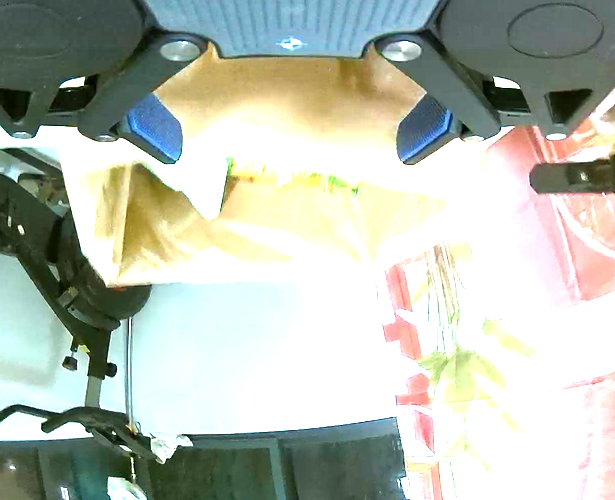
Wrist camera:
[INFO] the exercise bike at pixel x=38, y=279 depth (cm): 94
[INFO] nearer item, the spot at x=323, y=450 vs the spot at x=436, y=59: spot at x=436, y=59
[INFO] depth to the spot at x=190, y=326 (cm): 140
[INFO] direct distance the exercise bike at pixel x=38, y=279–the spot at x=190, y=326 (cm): 63
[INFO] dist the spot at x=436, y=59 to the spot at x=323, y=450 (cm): 142
